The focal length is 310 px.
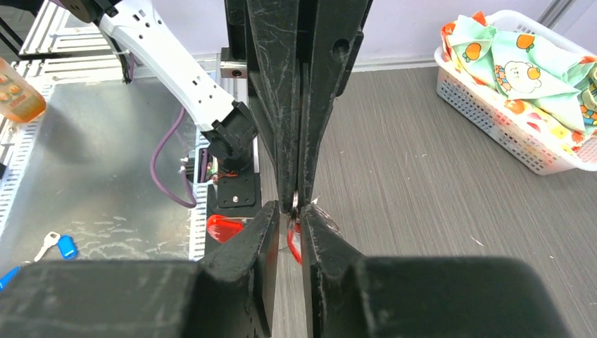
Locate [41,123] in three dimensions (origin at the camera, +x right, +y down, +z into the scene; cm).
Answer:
(-54.8, -10.6, 65.1)

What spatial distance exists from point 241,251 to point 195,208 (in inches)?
19.81

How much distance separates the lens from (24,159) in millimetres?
609

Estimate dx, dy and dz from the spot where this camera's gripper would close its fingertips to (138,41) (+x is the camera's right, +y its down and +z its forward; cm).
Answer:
(-20.1, -19.0, 24.4)

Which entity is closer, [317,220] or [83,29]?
[317,220]

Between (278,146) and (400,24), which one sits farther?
(400,24)

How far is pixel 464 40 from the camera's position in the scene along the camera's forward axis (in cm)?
57.8

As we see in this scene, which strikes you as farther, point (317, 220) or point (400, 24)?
point (400, 24)

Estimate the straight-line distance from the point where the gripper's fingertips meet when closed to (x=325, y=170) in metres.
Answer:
0.455

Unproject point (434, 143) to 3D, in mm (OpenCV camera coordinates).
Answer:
(291, -61, 631)

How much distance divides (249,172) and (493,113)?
1.583ft

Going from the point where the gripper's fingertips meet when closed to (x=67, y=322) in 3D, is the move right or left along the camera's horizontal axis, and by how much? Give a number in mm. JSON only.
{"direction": "left", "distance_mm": 20}

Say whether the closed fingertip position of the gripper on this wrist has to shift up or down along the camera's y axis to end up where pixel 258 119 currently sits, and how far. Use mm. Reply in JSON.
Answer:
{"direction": "up", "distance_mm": 50}

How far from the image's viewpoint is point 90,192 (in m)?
0.574

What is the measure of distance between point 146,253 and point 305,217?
49.1 cm

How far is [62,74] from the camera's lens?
719 millimetres

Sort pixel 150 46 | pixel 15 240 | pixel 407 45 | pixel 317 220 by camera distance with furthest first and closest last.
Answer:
1. pixel 407 45
2. pixel 15 240
3. pixel 150 46
4. pixel 317 220

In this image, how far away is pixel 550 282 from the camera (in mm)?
500

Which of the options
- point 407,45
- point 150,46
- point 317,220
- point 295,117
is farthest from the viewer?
point 407,45

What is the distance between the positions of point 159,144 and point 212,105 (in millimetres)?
200

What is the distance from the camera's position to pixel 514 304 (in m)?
0.032

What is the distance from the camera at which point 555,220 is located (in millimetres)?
552

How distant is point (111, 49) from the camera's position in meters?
0.685

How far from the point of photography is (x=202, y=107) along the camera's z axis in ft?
1.466

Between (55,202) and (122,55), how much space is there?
1.138ft

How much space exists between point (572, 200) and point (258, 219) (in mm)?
703

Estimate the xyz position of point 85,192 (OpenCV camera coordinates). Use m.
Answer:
(-0.398, 0.038, 0.574)
